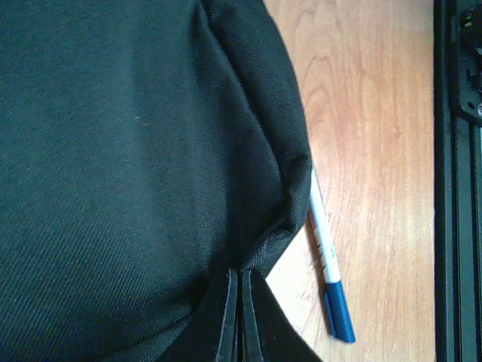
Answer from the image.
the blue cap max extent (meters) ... 0.04
